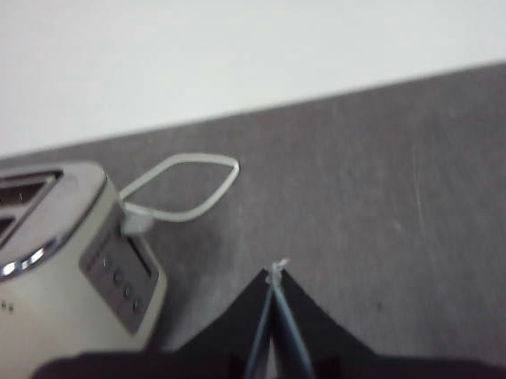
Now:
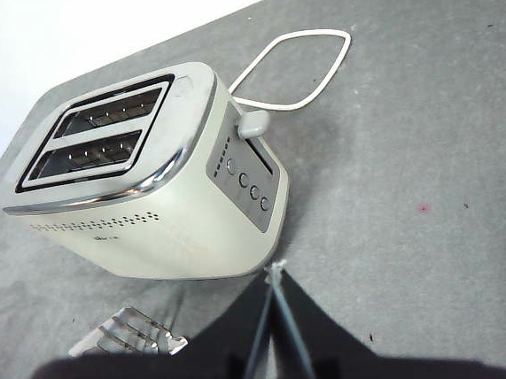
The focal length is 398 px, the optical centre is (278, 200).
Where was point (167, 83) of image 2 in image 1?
[53, 178]
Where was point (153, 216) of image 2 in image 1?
[8, 307]
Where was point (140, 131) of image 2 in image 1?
[12, 219]
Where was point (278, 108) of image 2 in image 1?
[167, 218]
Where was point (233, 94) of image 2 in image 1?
[124, 200]
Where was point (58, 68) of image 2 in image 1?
out of view
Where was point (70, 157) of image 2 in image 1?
out of view
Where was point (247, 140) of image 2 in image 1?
[129, 239]
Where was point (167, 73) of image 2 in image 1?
[56, 169]
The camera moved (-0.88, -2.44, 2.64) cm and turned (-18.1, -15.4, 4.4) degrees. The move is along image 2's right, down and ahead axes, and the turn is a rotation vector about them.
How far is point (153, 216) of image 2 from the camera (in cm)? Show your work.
In image 1: (8, 307)
Lens distortion: small
Without the rotation = (8, 307) rotated by (18.1, 15.4, -4.4) degrees = (153, 187)
Disparity in y = 187 − 216 = -29 px
Pixels from centre = 187 − 200 = -13 px
Depth = (focal length × move down − pixels from centre × move ahead) / disparity = (398 × (-2.44) − (-13) × 2.64) / (-29) = (-971.12 − (-34.32)) / (-29) = -936.8 / (-29) = 32.3 cm
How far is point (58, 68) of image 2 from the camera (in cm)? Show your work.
In image 1: out of view, so can't triangulate
Estimated depth ≈ 93.6 cm
